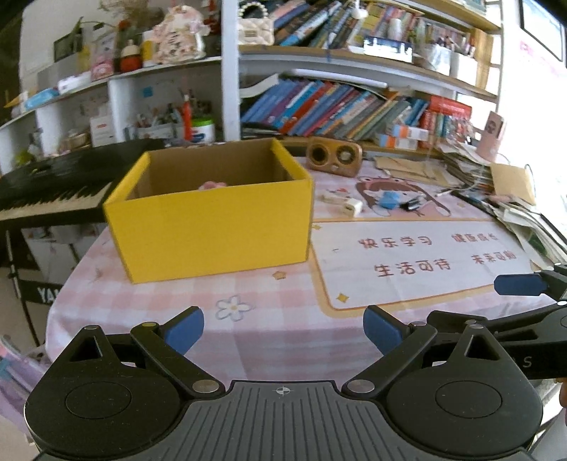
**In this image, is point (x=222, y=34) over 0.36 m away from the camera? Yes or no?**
Yes.

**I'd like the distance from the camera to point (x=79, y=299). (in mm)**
Approx. 270 mm.

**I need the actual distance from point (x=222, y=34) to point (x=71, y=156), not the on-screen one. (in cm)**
Approx. 61.5 cm.

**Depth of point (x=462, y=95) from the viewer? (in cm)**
Approx. 82.8 cm.

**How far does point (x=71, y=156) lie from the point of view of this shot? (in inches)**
Approx. 24.9 in.

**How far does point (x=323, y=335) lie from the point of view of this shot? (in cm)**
Approx. 26.9 cm.

